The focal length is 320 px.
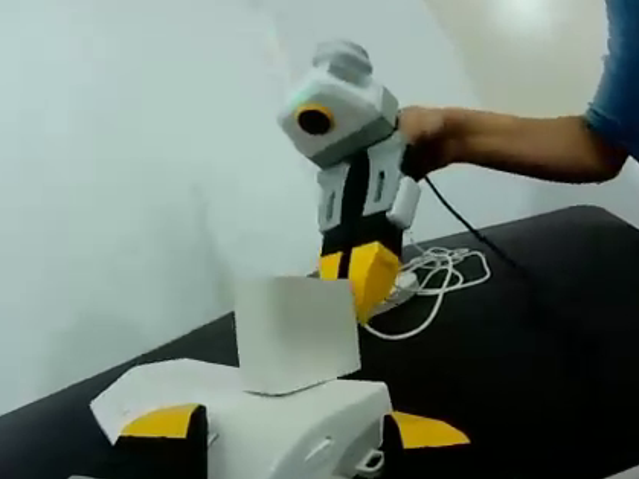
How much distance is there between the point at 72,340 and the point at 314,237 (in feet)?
2.058

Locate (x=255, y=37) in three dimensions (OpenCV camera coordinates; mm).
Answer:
(-184, -625, 840)

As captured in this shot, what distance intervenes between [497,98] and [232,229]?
64.3 cm

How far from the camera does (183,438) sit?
0.250 ft

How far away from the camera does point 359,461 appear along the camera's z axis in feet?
0.352

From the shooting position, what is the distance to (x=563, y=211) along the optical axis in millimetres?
500

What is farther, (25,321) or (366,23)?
(366,23)

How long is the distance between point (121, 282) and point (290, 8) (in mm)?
861

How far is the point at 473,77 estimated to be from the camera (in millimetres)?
587

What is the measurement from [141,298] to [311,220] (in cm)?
49.0

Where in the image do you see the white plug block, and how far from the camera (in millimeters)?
(292, 333), 135 millimeters

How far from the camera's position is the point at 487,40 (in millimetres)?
541

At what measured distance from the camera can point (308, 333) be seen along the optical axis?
0.466 feet

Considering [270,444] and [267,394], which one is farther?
[267,394]

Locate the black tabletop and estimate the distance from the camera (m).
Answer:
(563, 363), 0.122 m

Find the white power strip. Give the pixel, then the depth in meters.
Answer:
[273,478], 0.079 meters

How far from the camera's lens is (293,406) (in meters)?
0.115

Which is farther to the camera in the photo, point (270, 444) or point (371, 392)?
point (371, 392)

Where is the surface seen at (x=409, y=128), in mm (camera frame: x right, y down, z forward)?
(69, -85, 230)

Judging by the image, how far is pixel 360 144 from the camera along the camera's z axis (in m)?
0.229
